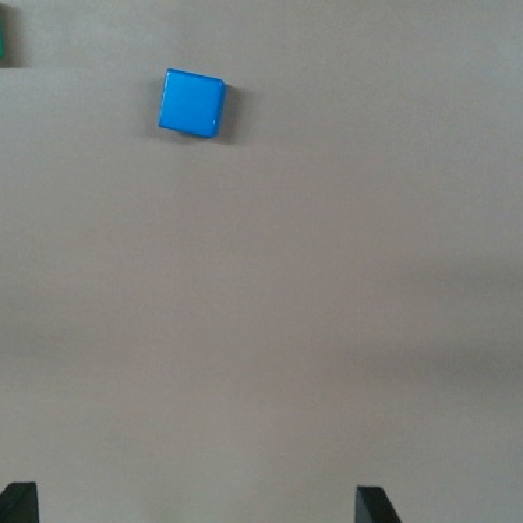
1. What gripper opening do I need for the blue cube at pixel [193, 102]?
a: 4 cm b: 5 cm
b
